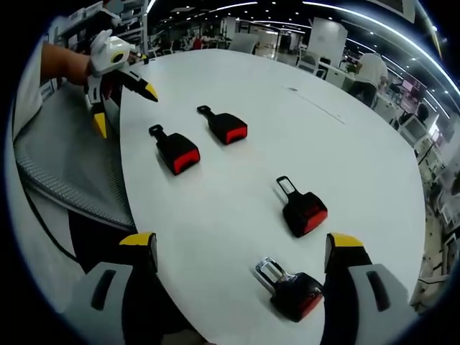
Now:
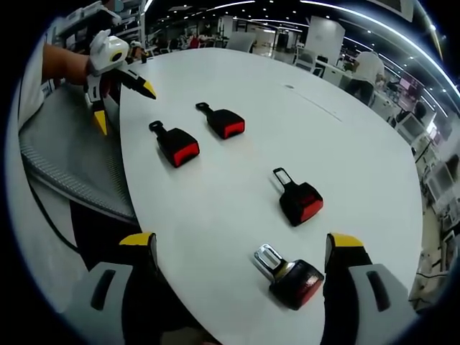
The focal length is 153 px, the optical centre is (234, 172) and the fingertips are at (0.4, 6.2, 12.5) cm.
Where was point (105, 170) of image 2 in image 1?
[103, 176]
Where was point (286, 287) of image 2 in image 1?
[287, 299]
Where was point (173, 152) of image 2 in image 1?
[173, 158]
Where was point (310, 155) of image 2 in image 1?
[314, 161]
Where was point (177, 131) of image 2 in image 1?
[177, 136]
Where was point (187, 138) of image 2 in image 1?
[187, 144]
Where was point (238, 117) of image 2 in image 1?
[241, 122]
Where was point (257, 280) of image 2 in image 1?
[258, 292]
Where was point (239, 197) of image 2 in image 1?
[241, 206]
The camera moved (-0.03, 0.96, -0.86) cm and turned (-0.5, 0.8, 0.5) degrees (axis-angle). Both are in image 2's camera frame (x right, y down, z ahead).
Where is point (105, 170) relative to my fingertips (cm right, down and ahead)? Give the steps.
Match in image 1: (103, 176)
Lens distortion: too large to triangulate
Estimated depth: about 19.5 cm
Right of the camera: about -22.4 cm
Down from the camera: about -0.3 cm
From the fingertips = (right, down, depth) - fingertips = (-22.4, -0.3, 19.5) - (0.4, 6.2, 12.5) = (-22.8, -6.5, 7.0) cm
Would closing now pinch that exact spot? no
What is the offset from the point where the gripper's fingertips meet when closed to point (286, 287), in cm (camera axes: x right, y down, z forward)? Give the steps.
Match in image 1: (287, 299)
Lens distortion: too large to triangulate
Estimated depth: about 11.6 cm
Right of the camera: about 5.3 cm
Down from the camera: about 11.7 cm
From the fingertips = (right, down, depth) - fingertips = (5.3, 11.7, 11.6) - (0.4, 6.2, 12.5) = (4.9, 5.5, -0.9) cm
Would closing now pinch that exact spot? no
